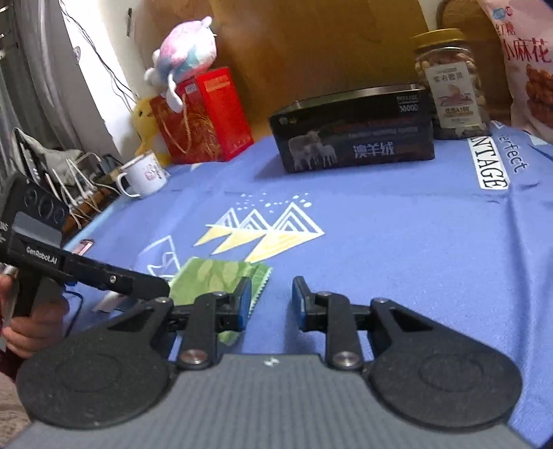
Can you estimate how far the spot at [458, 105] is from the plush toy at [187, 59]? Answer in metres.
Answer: around 0.47 m
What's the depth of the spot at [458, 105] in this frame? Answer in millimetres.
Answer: around 240 mm
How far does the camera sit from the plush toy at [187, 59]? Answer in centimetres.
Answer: around 41 cm
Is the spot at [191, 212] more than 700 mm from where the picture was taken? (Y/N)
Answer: N
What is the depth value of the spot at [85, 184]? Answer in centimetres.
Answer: around 76 cm
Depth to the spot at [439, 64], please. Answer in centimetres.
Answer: around 23 cm
